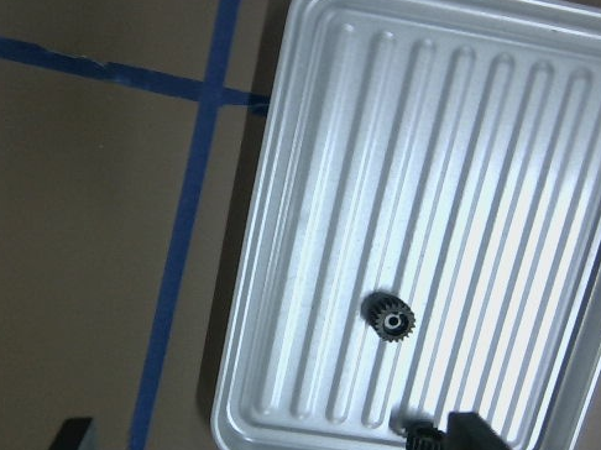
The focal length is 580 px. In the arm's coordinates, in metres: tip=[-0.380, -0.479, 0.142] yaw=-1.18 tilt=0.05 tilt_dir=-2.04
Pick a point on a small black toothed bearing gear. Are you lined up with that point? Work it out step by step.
Small black toothed bearing gear: at (391, 318)
Spot straight below the gripper: (239, 292)
Gap right in the picture: about 0.080 m
Gap up in the picture: about -0.018 m
Picture right, in the arm's axes = (cos(yaw), sin(yaw)) = (cos(-1.18), sin(-1.18)) = (0.381, -0.925)
Picture up, in the arm's axes = (-sin(yaw), cos(yaw)) = (0.925, 0.381)
Move = gap right * picture right + gap up * picture up = 0.080 * (0.381, -0.925) + (-0.018) * (0.925, 0.381) = (0.014, -0.081) m
Target = tip + move = (-0.380, -0.479) + (0.014, -0.081) = (-0.366, -0.560) m
Length of the move = sqrt(0.014^2 + (-0.081)^2) = 0.082 m
Lined up (within 0.02 m)? 0.082 >= 0.02, so no
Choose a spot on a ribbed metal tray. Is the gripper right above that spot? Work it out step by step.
Ribbed metal tray: at (438, 171)
Spot straight below the gripper: (239, 292)
Gap right in the picture: about 0.102 m
Gap up in the picture: about 0.059 m
Picture right, in the arm's axes = (cos(yaw), sin(yaw)) = (cos(-1.18), sin(-1.18)) = (0.381, -0.925)
Picture up, in the arm's axes = (-sin(yaw), cos(yaw)) = (0.925, 0.381)
Move = gap right * picture right + gap up * picture up = 0.102 * (0.381, -0.925) + 0.059 * (0.925, 0.381) = (0.093, -0.072) m
Target = tip + move = (-0.380, -0.479) + (0.093, -0.072) = (-0.287, -0.551) m
Length of the move = sqrt(0.093^2 + (-0.072)^2) = 0.118 m
Lined up (within 0.02 m)? 0.118 >= 0.02, so no
